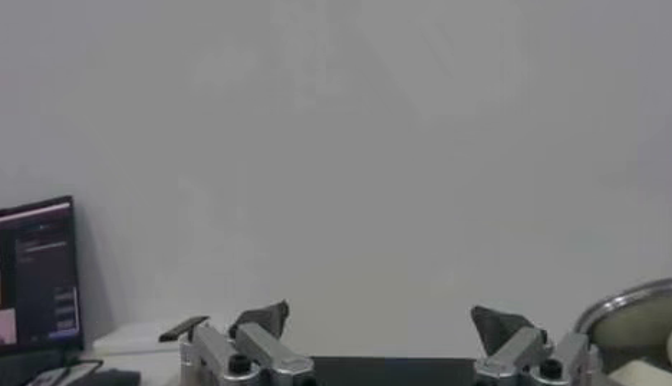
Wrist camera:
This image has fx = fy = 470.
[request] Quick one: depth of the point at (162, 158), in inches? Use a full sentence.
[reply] The distance from the camera to the point at (162, 158) is 30.9 in.
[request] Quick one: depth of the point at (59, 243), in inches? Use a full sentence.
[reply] The distance from the camera to the point at (59, 243) is 31.8 in.
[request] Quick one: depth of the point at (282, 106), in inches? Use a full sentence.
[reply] The distance from the camera to the point at (282, 106) is 28.6 in.
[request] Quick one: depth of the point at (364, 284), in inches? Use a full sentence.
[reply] The distance from the camera to the point at (364, 284) is 28.0 in.
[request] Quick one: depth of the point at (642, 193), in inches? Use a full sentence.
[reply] The distance from the camera to the point at (642, 193) is 23.6 in.
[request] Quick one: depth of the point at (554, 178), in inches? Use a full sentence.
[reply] The distance from the camera to the point at (554, 178) is 24.8 in.
